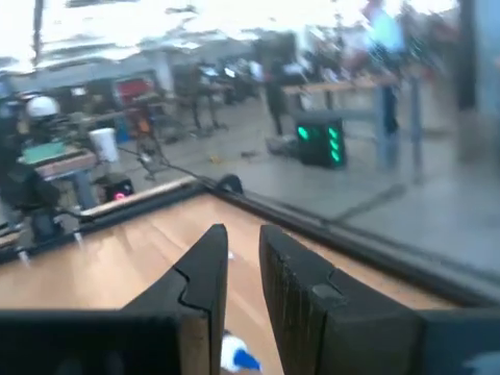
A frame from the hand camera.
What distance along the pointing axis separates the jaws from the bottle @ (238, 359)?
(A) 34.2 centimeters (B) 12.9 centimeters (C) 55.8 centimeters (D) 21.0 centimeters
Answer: (B)
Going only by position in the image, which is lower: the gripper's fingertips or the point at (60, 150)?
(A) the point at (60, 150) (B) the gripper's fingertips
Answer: (B)
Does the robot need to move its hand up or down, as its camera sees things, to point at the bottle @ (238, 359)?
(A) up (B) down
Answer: (B)
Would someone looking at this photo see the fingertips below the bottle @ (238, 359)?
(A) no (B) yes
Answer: (A)
